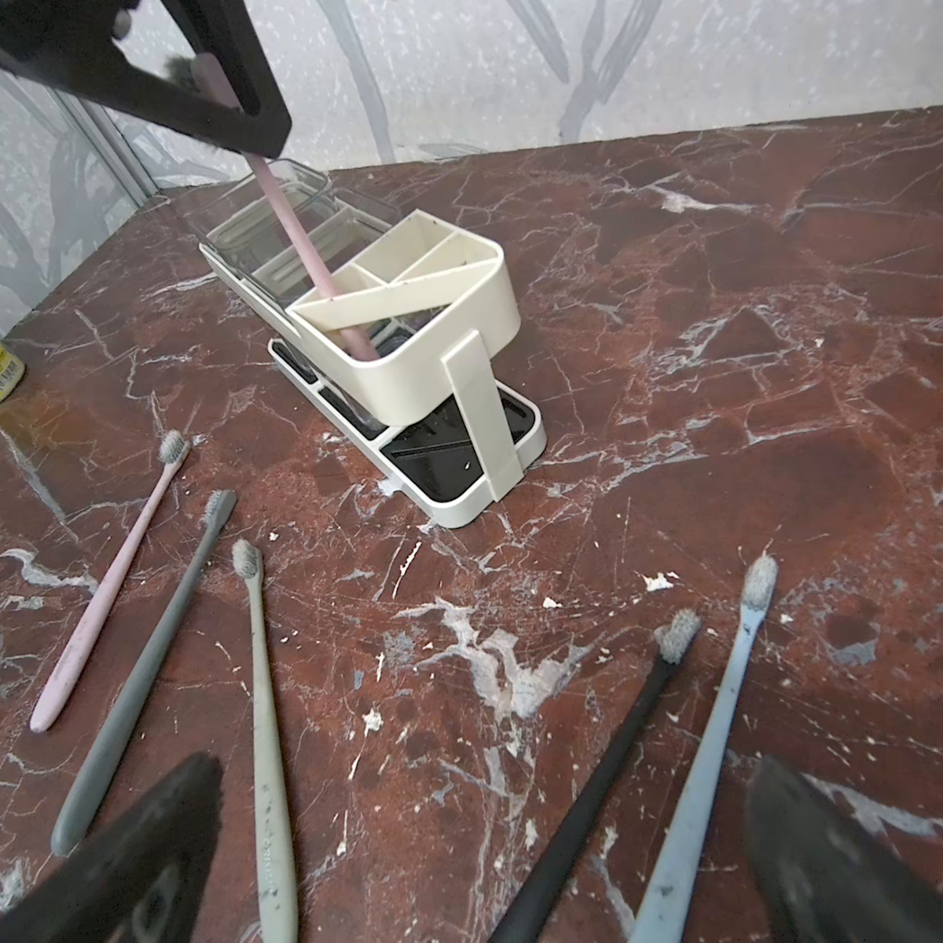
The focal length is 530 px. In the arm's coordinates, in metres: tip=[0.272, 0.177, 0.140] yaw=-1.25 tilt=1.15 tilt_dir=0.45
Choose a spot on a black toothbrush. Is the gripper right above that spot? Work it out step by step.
Black toothbrush: at (597, 776)
Spot straight below the gripper: (573, 854)
Error right in the image ≈ 0.011 m
Error up in the image ≈ 0.024 m
Image right, in the arm's axes = (cos(yaw), sin(yaw)) = (cos(-1.25), sin(-1.25)) = (0.315, -0.949)
Image up, in the arm's axes = (-sin(yaw), cos(yaw)) = (0.949, 0.315)
Move = error right × image right + error up × image up = 0.011 × (0.315, -0.949) + 0.024 × (0.949, 0.315) = (0.026, -0.003) m
Target = tip + move = (0.272, 0.177) + (0.026, -0.003) = (0.298, 0.174) m
Length of the move = √(0.026² + (-0.003)²) = 0.026 m
Lined up (within 0.02 m)? 0.026 ≥ 0.02, so no
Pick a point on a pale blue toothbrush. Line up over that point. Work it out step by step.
Pale blue toothbrush: at (713, 734)
Spot straight below the gripper: (573, 854)
Error right in the image ≈ 0.056 m
Error up in the image ≈ 0.035 m
Image right, in the arm's axes = (cos(yaw), sin(yaw)) = (cos(-1.25), sin(-1.25)) = (0.315, -0.949)
Image up, in the arm's axes = (-sin(yaw), cos(yaw)) = (0.949, 0.315)
Move = error right × image right + error up × image up = 0.056 × (0.315, -0.949) + 0.035 × (0.949, 0.315) = (0.051, -0.042) m
Target = tip + move = (0.272, 0.177) + (0.051, -0.042) = (0.323, 0.135) m
Length of the move = √(0.051² + (-0.042)²) = 0.066 m
Lined up to begin with (within 0.02 m)? 0.066 ≥ 0.02, so no
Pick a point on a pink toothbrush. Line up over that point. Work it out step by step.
Pink toothbrush: at (305, 244)
Spot straight below the gripper: (573, 854)
Error right in the image ≈ -0.075 m
Error up in the image ≈ 0.188 m
Image right, in the arm's axes = (cos(yaw), sin(yaw)) = (cos(-1.25), sin(-1.25)) = (0.315, -0.949)
Image up, in the arm's axes = (-sin(yaw), cos(yaw)) = (0.949, 0.315)
Move = error right × image right + error up × image up = -0.075 × (0.315, -0.949) + 0.188 × (0.949, 0.315) = (0.155, 0.130) m
Target = tip + move = (0.272, 0.177) + (0.155, 0.130) = (0.427, 0.307) m
Length of the move = √(0.155² + 0.130²) = 0.202 m
Lined up to begin with (within 0.02 m)? 0.202 ≥ 0.02, so no
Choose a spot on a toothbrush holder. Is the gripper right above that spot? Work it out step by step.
Toothbrush holder: at (475, 303)
Spot straight below the gripper: (573, 854)
Error right in the image ≈ -0.010 m
Error up in the image ≈ 0.167 m
Image right, in the arm's axes = (cos(yaw), sin(yaw)) = (cos(-1.25), sin(-1.25)) = (0.315, -0.949)
Image up, in the arm's axes = (-sin(yaw), cos(yaw)) = (0.949, 0.315)
Move = error right × image right + error up × image up = -0.010 × (0.315, -0.949) + 0.167 × (0.949, 0.315) = (0.155, 0.062) m
Target = tip + move = (0.272, 0.177) + (0.155, 0.062) = (0.427, 0.239) m
Length of the move = √(0.155² + 0.062²) = 0.167 m
Lined up (within 0.02 m)? 0.167 ≥ 0.02, so no
